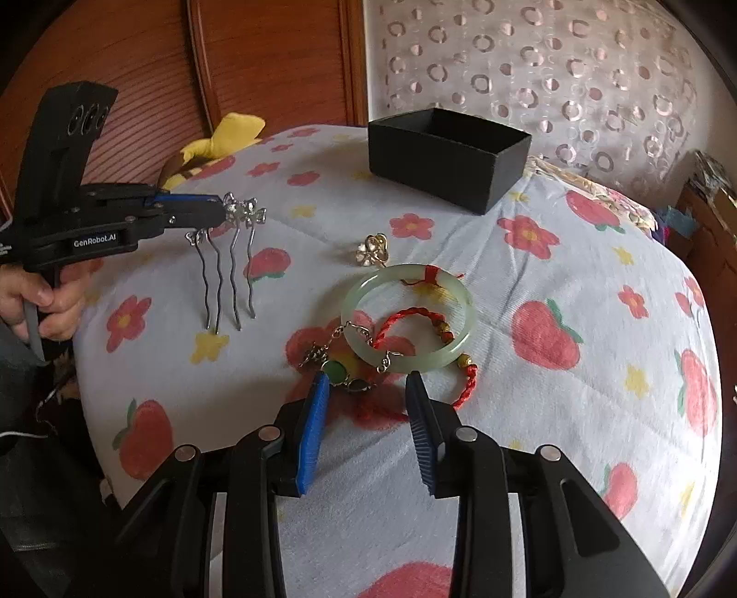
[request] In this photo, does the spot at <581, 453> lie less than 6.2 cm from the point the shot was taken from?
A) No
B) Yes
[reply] A
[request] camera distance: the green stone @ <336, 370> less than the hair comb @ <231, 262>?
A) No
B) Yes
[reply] B
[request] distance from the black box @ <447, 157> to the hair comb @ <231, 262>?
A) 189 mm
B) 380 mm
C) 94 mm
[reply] A
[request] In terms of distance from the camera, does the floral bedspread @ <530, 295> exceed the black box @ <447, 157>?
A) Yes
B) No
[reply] B
